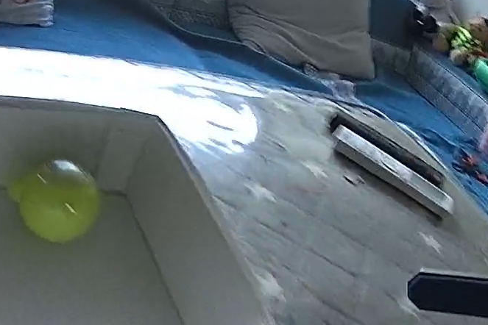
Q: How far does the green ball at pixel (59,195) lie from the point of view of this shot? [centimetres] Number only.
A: 30.4
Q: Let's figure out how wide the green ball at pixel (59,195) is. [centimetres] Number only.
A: 4.8
